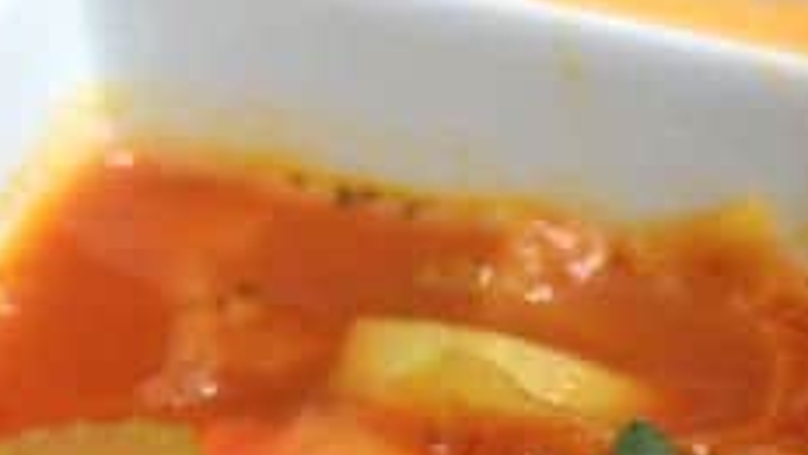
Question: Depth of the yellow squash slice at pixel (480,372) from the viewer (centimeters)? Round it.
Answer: around 54 cm

